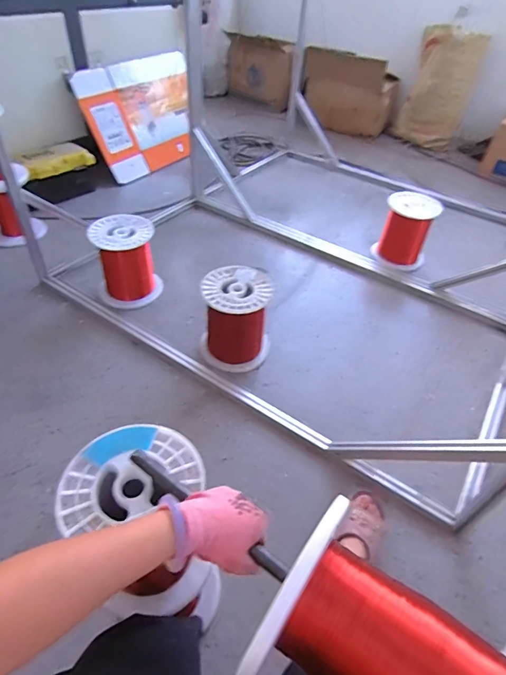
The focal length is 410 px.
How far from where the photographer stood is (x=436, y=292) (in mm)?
1520

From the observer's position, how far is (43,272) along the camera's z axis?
4.780ft

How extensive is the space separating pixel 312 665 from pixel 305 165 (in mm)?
2249

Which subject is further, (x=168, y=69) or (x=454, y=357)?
(x=168, y=69)

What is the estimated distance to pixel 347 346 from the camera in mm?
1327

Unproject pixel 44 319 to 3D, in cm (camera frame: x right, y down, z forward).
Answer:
(-66.6, -5.8, 132.2)

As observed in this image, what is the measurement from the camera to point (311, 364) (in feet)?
4.110

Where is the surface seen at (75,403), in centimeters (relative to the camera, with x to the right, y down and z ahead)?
(-46.9, 17.5, 109.6)

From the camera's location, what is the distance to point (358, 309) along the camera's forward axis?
1467mm

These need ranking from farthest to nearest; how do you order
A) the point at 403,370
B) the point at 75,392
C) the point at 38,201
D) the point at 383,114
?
the point at 383,114, the point at 38,201, the point at 403,370, the point at 75,392

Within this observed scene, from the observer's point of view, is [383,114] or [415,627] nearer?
[415,627]

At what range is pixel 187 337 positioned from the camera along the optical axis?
1.327 m

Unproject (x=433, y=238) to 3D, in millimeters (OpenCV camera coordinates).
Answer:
(781, -427, 1786)

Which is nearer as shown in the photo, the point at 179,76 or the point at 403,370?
the point at 403,370

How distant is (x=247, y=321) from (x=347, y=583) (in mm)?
846

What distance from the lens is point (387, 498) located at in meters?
0.937

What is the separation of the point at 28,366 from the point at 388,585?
1100 millimetres

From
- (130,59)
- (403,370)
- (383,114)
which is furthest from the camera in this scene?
(383,114)

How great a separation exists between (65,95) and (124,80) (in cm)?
27.6

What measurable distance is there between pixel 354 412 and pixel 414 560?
0.388m

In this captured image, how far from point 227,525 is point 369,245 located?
1.522m

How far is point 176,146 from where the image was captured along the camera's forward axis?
214.5cm

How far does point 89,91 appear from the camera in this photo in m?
1.844
